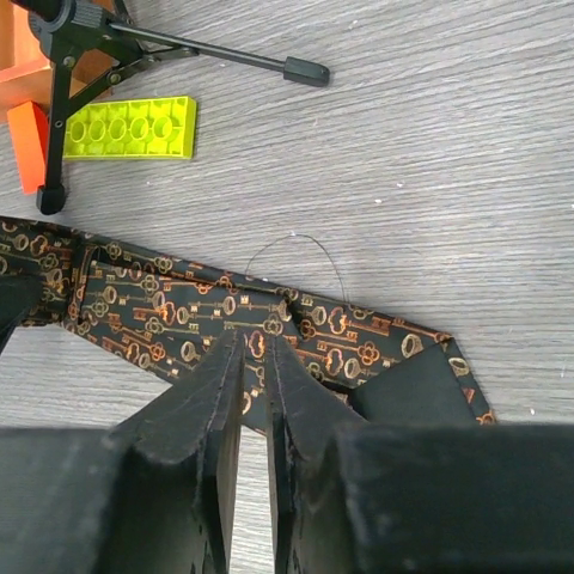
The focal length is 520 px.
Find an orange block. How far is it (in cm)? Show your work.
Pixel: (28, 118)
Endpoints: (24, 103), (41, 185)
Span in the image = sqrt((41 - 24)**2 + (185 - 103)**2) = 84 px
True span ~ 5.2 cm
Distance from the camera = focal length * true span / span in the image = 520 * 5.2 / 84 = 32.2 cm
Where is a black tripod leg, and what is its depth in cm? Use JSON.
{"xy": [52, 190], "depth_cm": 32.0}
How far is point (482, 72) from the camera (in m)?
0.22
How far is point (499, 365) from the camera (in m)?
0.22
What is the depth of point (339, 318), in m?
0.24
